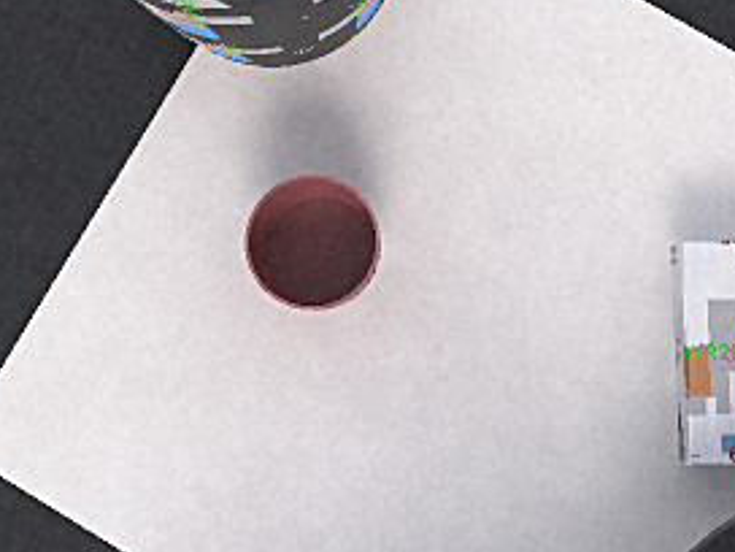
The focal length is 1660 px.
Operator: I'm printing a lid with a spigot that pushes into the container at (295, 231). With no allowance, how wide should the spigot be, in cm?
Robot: 3.7
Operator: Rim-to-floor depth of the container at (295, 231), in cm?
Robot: 3.3
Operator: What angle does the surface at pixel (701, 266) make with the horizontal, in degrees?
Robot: 0
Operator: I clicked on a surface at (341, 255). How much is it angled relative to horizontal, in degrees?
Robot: 0
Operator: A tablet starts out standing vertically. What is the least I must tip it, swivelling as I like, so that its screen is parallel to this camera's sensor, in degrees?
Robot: 85
